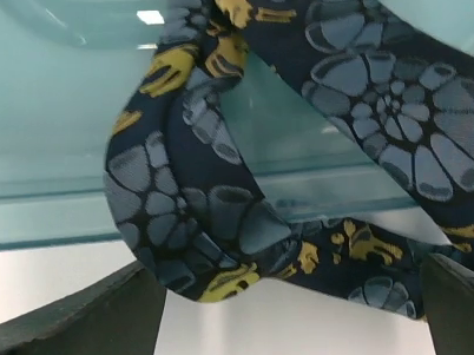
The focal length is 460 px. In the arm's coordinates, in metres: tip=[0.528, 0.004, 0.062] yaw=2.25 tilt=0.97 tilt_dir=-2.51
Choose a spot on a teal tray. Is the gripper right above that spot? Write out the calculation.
Teal tray: pixel (20, 181)
Where the gripper would land: (284, 254)
Gap right in the image ≈ -0.109 m
Gap up in the image ≈ 0.029 m
Image right, in the arm's axes = (cos(yaw), sin(yaw)) = (cos(2.25), sin(2.25)) = (-0.628, 0.778)
Image up, in the arm's axes = (-sin(yaw), cos(yaw)) = (-0.778, -0.628)
Move = gap right · image right + gap up · image up = -0.109 · (-0.628, 0.778) + 0.029 · (-0.778, -0.628) = (0.046, -0.103) m
Target = tip + move = (0.528, 0.004) + (0.046, -0.103) = (0.574, -0.099) m
Distance to move = √(0.046² + (-0.103)²) = 0.113 m
Lined up (within 0.02 m)? 0.113 ≥ 0.02, so no
